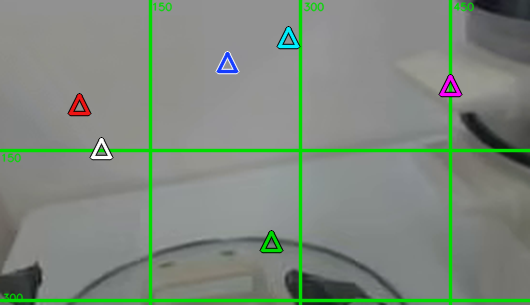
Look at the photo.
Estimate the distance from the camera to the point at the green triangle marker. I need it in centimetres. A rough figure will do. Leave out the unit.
58
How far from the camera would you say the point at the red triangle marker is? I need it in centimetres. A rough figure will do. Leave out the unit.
68
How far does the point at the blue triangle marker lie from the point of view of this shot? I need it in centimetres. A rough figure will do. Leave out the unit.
68
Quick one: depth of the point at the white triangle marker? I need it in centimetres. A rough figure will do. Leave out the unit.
70
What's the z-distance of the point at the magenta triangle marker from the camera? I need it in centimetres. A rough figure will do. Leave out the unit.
34
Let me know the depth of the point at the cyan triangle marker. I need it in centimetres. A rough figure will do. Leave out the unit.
68
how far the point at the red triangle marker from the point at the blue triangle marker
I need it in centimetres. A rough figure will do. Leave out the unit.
17
